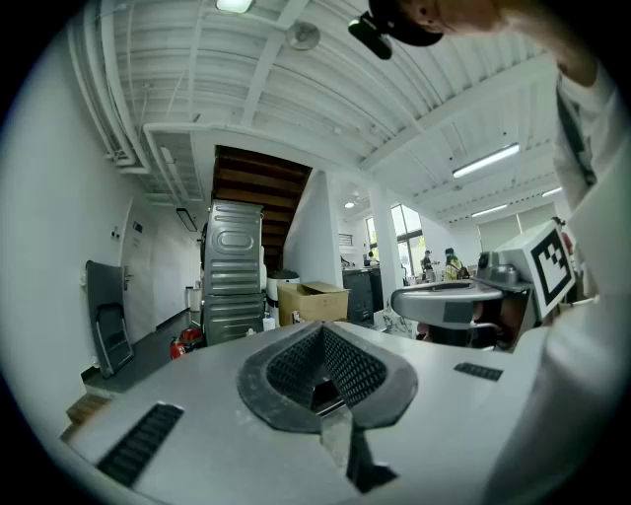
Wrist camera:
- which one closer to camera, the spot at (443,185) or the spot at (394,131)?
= spot at (394,131)
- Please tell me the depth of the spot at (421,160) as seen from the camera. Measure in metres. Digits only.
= 1.85
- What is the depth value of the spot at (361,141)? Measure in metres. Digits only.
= 1.61
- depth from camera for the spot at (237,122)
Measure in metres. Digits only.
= 1.08
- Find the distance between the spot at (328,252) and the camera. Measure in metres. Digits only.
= 1.72
